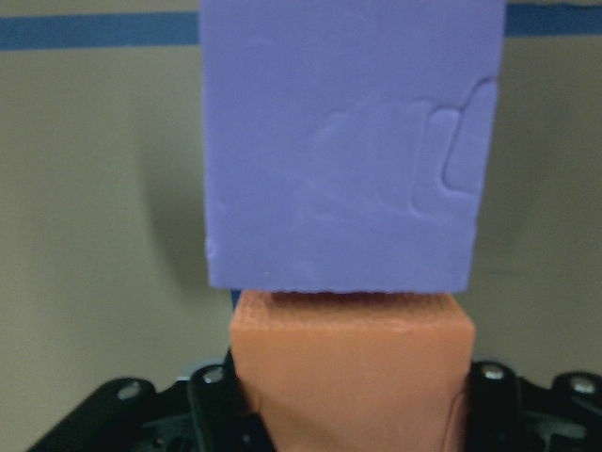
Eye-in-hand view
The image puts the purple block at (343, 142) at a depth of 0.087m.
The camera is separated from the orange block at (352, 367) by 0.105m.
The camera depth at point (325, 135) is 0.087m.
The range offset of point (122, 296) beyond point (289, 326) is 0.061m.
In camera coordinates, point (555, 434) has a depth of 0.092m.
